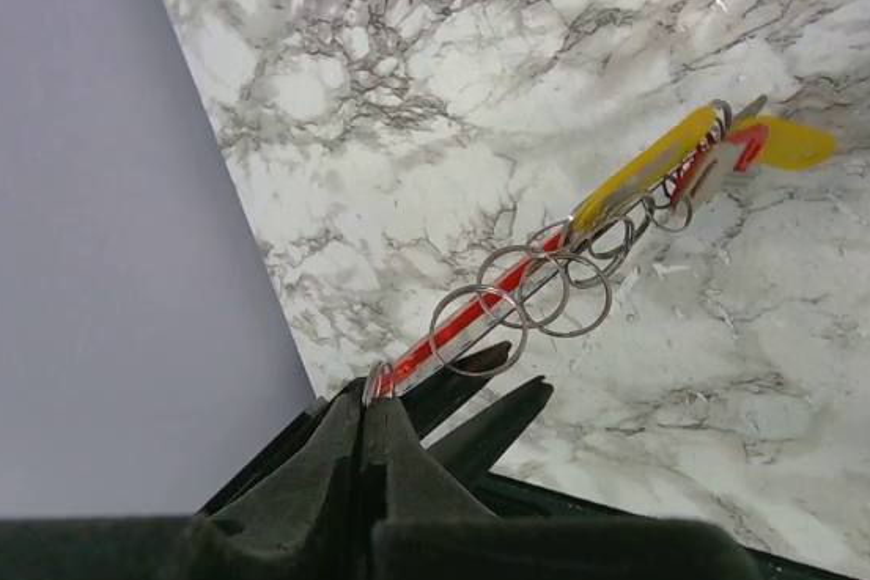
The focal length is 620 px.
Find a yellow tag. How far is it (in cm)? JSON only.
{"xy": [796, 146], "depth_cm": 25.8}
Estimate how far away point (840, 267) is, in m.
0.264
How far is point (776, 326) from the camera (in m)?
0.296
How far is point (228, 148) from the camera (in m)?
0.660
